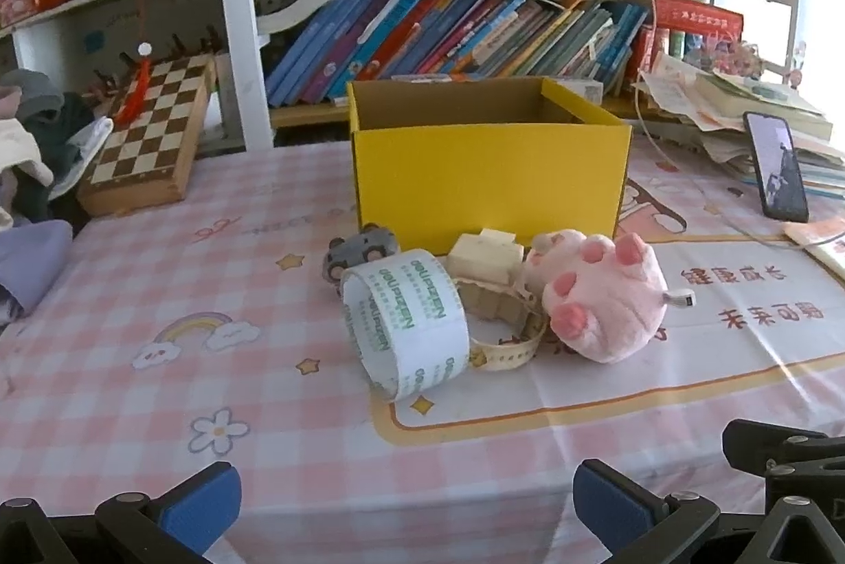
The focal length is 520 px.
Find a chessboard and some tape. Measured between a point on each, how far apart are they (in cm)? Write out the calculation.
Chessboard: at (141, 169), depth ~ 53.8 cm
Tape: at (404, 311), depth ~ 26.4 cm
Offset across the image ~ 37.6 cm
Depth offset = 53.8 - 26.4 = 27.4 cm
Total distance = sqrt(offset across the image**2 + depth offset**2) = sqrt(37.6**2 + 27.4**2) = 46.5 cm
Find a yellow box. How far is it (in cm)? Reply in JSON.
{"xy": [519, 157], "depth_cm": 38.8}
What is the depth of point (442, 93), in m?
0.538
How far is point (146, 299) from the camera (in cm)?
40.9
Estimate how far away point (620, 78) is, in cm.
74.9
